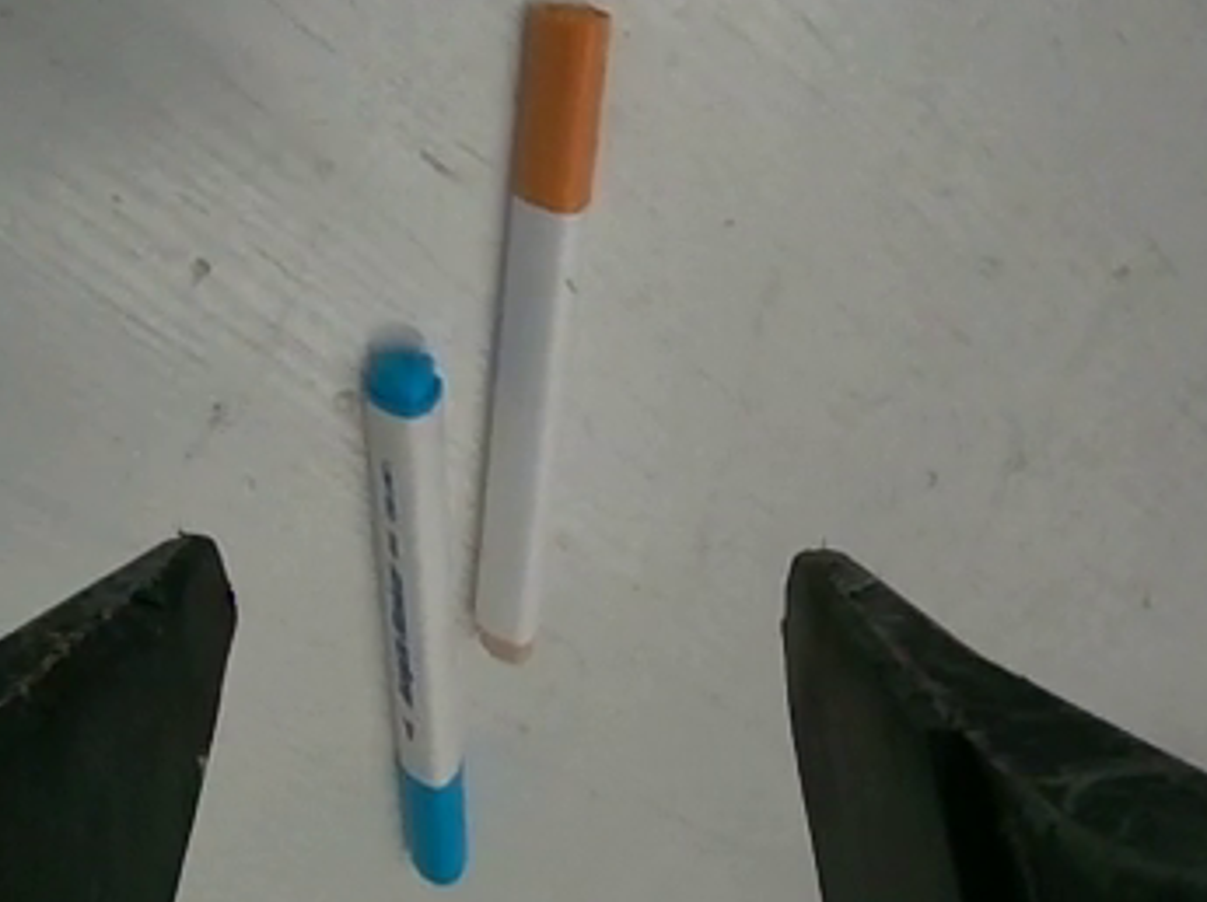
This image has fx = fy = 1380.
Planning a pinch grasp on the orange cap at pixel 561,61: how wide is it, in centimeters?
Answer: 1.3 centimeters
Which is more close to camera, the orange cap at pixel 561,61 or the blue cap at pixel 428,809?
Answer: the orange cap
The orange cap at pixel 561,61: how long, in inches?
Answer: 1.2 inches
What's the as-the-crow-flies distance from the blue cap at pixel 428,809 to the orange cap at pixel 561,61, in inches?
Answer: 6.0 inches
